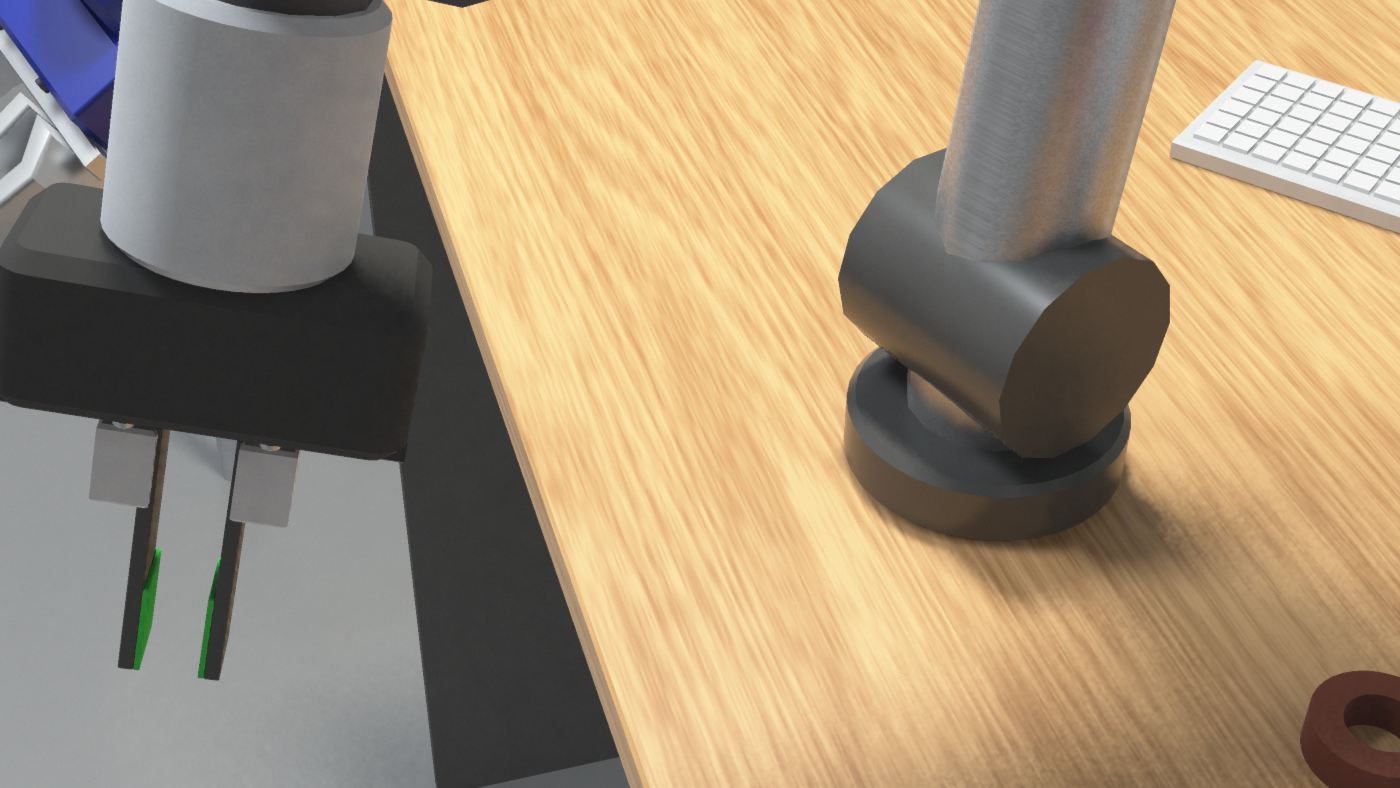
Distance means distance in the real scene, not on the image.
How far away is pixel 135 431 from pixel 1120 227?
0.779m

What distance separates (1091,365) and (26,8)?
0.501 metres

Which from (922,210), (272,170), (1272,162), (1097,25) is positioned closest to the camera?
(272,170)

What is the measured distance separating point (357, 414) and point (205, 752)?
1.607 meters

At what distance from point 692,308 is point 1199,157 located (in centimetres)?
34.5

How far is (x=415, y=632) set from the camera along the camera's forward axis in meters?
2.095

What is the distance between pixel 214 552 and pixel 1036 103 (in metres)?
1.574

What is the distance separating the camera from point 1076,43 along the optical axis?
79.4 cm

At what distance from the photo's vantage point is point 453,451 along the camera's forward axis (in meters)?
1.658

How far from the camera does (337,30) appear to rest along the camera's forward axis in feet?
1.357

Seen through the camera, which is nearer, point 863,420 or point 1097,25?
point 1097,25

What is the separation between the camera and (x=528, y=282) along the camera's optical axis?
1.080m

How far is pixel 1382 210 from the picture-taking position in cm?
112.5

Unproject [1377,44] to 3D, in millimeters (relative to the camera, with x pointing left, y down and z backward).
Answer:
(-462, -238, -1314)

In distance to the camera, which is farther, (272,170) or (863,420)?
(863,420)

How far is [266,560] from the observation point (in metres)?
2.183

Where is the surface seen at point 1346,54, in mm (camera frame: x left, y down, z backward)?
(-437, -229, -1302)

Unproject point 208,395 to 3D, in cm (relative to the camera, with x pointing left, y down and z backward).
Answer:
(11.3, 0.0, -44.4)

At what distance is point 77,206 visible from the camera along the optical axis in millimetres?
456

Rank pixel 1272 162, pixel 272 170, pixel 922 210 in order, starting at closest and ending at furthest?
pixel 272 170, pixel 922 210, pixel 1272 162

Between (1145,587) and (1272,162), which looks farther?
(1272,162)

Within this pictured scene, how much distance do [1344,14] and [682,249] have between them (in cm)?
55.1

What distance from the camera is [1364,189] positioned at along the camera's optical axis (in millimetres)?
1135
